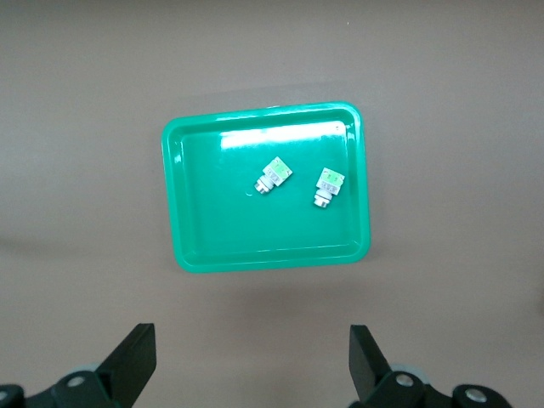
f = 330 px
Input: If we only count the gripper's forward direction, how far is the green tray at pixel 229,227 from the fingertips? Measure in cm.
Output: 42.4cm
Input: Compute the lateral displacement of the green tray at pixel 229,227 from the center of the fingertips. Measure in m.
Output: 0.070m left
